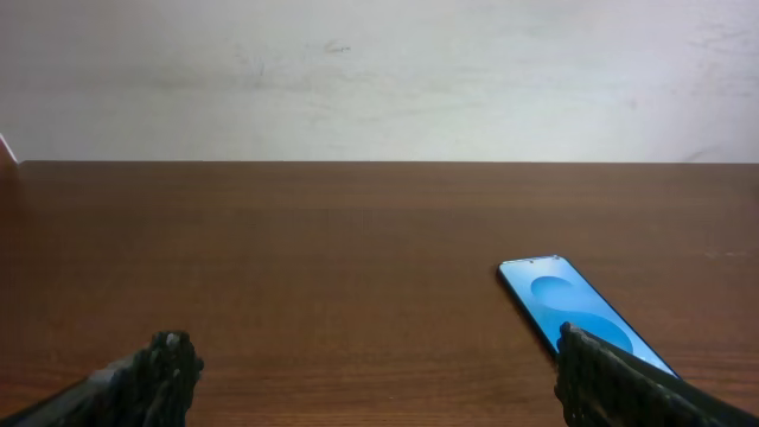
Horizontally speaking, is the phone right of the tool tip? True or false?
true
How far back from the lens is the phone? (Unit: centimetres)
34.3 cm
